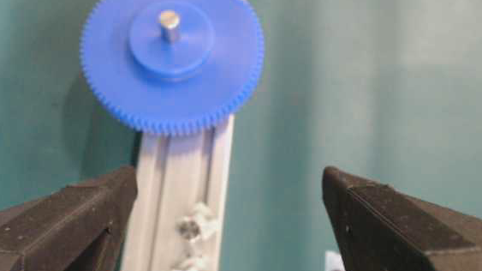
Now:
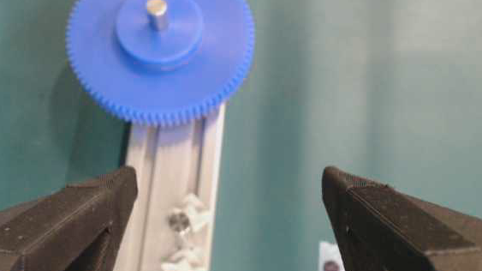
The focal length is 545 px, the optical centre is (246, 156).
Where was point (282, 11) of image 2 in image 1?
[291, 24]
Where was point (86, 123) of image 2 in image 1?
[97, 131]
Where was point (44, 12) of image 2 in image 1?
[57, 23]
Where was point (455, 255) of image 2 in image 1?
on the gripper
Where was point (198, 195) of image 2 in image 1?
[207, 203]
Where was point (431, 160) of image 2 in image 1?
[435, 172]
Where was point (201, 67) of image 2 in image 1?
[212, 78]
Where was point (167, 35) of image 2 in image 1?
[179, 47]
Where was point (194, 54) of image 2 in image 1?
[205, 66]
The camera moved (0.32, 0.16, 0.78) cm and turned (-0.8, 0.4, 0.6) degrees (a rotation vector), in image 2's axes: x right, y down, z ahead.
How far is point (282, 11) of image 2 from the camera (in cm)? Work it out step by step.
Match in image 1: (291, 24)
Lens distortion: small
Corrected for the turn = (291, 24) rotated by (0.8, -0.4, -0.6) degrees = (286, 16)
Shift in y = 16 - 11 = 5 px, too small to triangulate
Estimated depth: about 42.5 cm
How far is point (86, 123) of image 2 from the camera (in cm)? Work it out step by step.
Match in image 1: (97, 131)
Lens distortion: small
Corrected for the turn = (97, 131) rotated by (0.8, -0.4, -0.6) degrees = (92, 125)
Shift in x = 92 - 86 = 6 px, too small to triangulate
Estimated depth: about 39.5 cm
